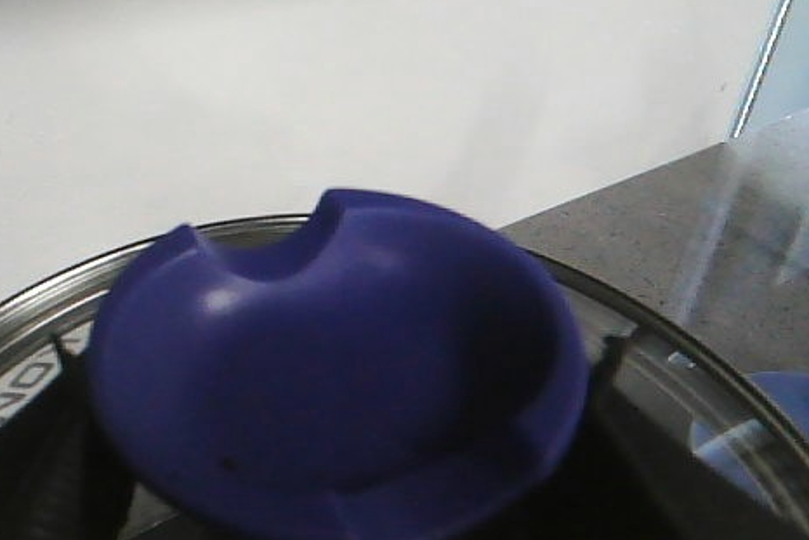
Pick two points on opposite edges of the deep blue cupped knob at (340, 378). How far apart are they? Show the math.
Real size: about 5.2 cm
Edge pixels: (108, 433), (573, 323)
Apparent size = sqrt((573 - 108)^2 + (433 - 323)^2) = 478 px
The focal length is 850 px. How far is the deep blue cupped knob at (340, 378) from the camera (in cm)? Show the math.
Depth = focal length * real size / apparent size = 850 * 5.2 / 478 = 9.2 cm
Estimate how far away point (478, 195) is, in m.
0.641
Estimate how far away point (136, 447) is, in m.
0.087
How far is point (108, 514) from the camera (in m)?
0.101
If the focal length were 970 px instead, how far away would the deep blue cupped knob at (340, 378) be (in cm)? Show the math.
Depth = focal length * real size / apparent size = 970 * 5.2 / 478 = 10.6 cm
